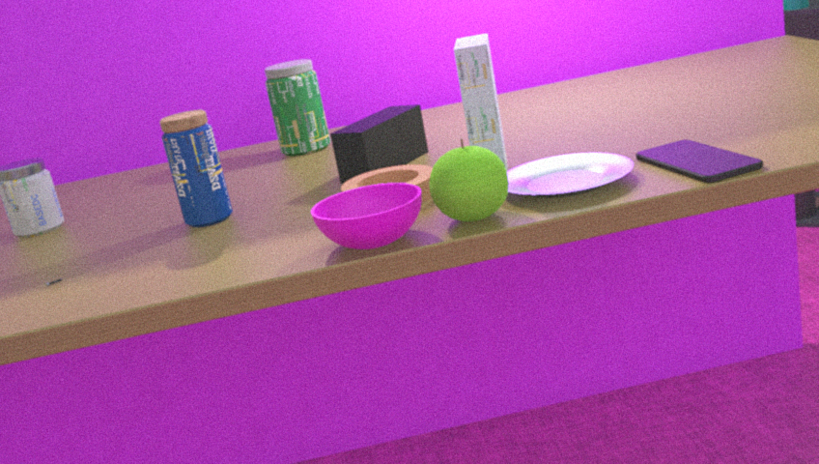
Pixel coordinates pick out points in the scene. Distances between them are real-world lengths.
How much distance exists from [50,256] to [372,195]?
17.05 inches

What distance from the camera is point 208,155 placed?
115.3cm

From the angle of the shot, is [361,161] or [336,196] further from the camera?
[361,161]

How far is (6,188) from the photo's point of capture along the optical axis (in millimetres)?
1264

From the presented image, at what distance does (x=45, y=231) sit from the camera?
1.289 metres

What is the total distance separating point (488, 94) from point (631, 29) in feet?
2.272

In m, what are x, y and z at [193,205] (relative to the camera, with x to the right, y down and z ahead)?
(-0.265, -0.033, 1.161)

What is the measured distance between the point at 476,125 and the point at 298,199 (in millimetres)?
263

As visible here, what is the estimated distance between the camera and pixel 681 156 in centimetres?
106.1

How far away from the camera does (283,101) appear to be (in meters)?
1.438

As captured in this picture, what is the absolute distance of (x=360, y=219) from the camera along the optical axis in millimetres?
933

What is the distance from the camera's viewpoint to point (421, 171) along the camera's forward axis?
3.752ft

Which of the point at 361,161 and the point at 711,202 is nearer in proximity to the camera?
the point at 711,202

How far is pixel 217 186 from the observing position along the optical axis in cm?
116.7

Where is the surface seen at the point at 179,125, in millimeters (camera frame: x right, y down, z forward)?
(-276, -128, 1132)

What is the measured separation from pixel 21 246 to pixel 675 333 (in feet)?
4.001
